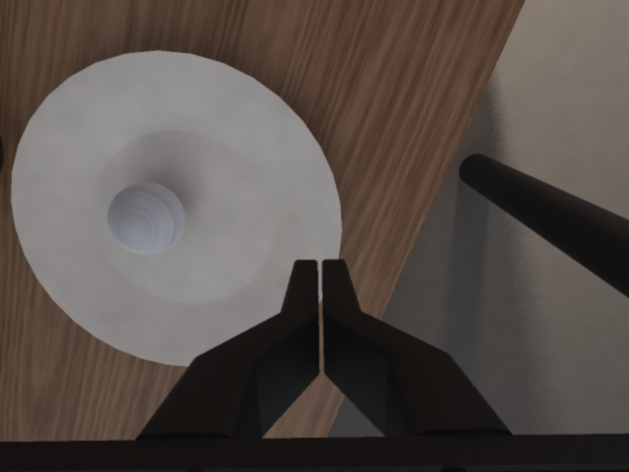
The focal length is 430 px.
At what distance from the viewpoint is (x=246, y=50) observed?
0.324m

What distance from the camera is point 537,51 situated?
3.557 ft

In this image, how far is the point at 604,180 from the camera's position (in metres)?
1.192

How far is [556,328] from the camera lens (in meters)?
1.353

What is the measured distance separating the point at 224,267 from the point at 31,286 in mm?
182

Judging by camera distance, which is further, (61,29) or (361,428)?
(361,428)

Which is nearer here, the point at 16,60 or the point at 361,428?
the point at 16,60

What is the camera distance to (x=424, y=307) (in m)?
1.335

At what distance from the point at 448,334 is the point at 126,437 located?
1113mm

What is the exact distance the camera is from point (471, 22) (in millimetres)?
315

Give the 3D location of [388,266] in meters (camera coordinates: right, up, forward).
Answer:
(0.066, -0.028, 0.382)

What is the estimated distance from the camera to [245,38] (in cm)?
32.1

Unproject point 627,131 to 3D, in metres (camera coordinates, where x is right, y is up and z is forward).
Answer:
(0.839, 0.280, 1.146)

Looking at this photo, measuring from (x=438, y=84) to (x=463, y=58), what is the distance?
2.5cm

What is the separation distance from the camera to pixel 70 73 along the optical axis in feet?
1.088

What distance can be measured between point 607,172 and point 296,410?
1172 millimetres

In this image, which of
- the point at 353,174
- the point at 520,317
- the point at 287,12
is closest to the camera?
the point at 287,12
